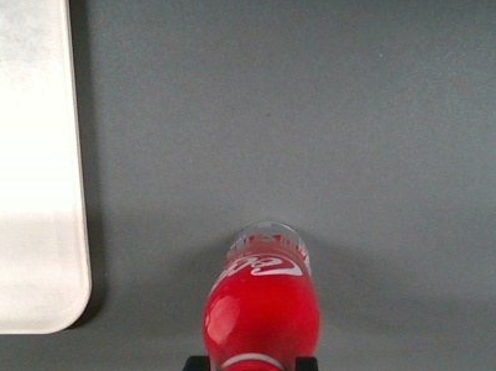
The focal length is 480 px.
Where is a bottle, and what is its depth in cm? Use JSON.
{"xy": [262, 309], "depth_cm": 18.0}
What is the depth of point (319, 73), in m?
0.293
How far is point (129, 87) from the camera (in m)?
0.295
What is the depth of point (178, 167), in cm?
30.3
